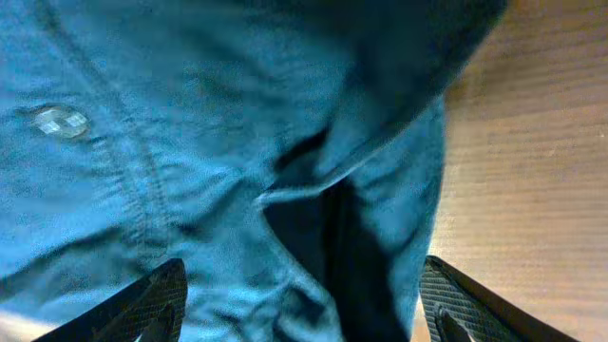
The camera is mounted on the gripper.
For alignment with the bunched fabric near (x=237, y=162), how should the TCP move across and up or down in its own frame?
Move 2.3 cm to the left and 2.6 cm up.
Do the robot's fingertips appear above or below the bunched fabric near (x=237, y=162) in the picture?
In the picture, the robot's fingertips are below the bunched fabric near (x=237, y=162).
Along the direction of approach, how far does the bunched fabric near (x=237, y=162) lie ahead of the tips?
The bunched fabric near (x=237, y=162) is 3.3 cm ahead.
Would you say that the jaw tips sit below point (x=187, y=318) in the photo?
No.
